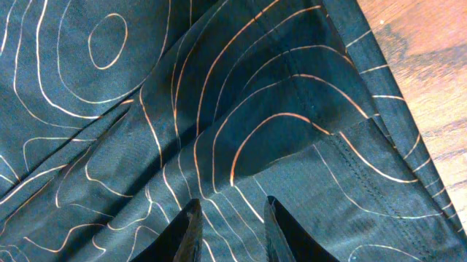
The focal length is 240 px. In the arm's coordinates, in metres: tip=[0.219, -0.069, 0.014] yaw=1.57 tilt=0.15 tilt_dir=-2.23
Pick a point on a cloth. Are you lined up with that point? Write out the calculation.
Cloth: at (222, 102)
Where the gripper would land: (238, 178)
Error right in the image: about -0.007 m
Error up in the image: about 0.041 m
Image right, in the arm's axes = (cos(yaw), sin(yaw)) = (cos(1.57), sin(1.57)) = (0.001, 1.000)
Image up, in the arm's axes = (-sin(yaw), cos(yaw)) = (-1.000, 0.001)
Move = error right * image right + error up * image up = -0.007 * (0.001, 1.000) + 0.041 * (-1.000, 0.001) = (-0.041, -0.007) m
New position = tip + move = (0.219, -0.069) + (-0.041, -0.007) = (0.178, -0.076) m
Distance to move = sqrt((-0.041)^2 + (-0.007)^2) = 0.042 m
Lined up (within 0.02 m)? 0.042 >= 0.02, so no
